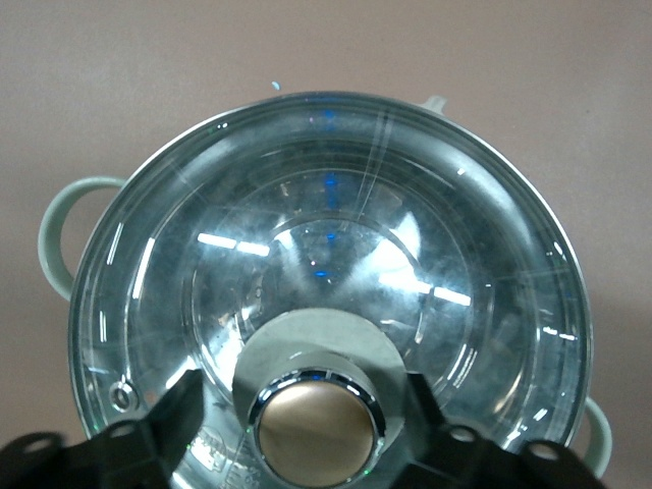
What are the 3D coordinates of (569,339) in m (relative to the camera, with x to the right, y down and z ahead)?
(0.106, 0.040, 0.173)

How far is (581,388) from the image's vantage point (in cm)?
17.3

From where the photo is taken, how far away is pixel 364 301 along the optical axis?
21.4cm

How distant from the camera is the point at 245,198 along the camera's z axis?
0.630ft

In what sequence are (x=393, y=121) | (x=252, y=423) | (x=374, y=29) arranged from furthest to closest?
1. (x=374, y=29)
2. (x=393, y=121)
3. (x=252, y=423)

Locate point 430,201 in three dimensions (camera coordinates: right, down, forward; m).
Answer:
(0.048, -0.023, 0.187)

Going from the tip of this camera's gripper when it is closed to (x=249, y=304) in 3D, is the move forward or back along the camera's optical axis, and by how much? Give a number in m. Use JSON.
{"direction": "forward", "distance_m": 0.046}

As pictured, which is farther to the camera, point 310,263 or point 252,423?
point 310,263

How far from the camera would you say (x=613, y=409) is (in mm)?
320

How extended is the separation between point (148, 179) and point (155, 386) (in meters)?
0.104

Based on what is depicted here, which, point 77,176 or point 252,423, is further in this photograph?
point 77,176

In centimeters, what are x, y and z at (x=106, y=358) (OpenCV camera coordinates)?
(-10.6, 5.2, 18.7)

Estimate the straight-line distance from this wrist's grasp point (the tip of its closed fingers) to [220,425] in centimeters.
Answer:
7.2

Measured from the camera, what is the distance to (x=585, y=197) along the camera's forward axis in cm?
30.0

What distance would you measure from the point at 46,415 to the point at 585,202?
476mm

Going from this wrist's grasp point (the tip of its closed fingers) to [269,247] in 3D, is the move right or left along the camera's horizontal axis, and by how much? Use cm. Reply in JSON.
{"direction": "left", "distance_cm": 2.1}

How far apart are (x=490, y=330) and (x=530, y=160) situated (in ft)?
0.539

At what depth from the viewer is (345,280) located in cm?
21.1

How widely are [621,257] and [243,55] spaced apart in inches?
12.98

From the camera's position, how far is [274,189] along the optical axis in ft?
0.635

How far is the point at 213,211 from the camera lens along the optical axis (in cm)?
19.1

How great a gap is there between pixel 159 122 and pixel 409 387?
0.271 metres

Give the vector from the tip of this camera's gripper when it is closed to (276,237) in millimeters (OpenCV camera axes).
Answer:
(-17, -68, 40)

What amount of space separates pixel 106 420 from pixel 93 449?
97 mm

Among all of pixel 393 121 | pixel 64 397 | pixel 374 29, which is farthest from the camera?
pixel 64 397

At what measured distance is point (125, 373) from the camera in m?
0.191

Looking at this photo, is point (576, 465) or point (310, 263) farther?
point (310, 263)
